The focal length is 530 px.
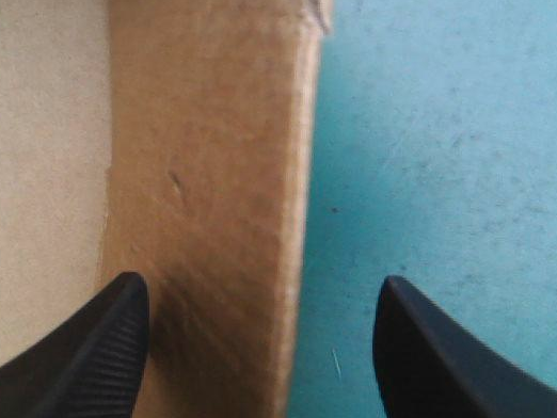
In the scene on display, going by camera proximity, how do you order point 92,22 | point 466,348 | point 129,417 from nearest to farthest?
point 466,348
point 129,417
point 92,22

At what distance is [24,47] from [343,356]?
162 mm

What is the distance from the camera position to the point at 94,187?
0.19 metres

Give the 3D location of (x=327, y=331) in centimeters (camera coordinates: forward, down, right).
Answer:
(19.8, 4.4, 1.8)

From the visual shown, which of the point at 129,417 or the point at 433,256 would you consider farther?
the point at 433,256

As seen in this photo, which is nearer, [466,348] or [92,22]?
[466,348]

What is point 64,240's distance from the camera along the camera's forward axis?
198 mm

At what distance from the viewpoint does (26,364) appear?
81 millimetres

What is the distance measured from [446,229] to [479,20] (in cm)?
7.1

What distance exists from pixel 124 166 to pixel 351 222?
0.268 feet

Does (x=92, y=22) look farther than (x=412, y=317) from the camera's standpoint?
Yes

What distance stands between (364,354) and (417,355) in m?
0.10

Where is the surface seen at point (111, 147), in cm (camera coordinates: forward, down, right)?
(19.0, -2.2, -6.1)

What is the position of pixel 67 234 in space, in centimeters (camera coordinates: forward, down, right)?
(19.7, 0.9, -7.9)

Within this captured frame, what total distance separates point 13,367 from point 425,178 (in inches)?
5.63

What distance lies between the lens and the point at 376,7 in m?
0.18

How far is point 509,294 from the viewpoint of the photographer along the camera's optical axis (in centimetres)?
19.0

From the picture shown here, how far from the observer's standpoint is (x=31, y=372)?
78mm

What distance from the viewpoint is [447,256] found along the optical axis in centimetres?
18.9

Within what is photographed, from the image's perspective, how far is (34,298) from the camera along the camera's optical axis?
0.665 feet

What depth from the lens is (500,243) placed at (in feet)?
0.61

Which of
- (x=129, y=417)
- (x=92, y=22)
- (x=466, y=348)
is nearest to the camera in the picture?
(x=466, y=348)

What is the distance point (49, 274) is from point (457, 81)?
0.537ft
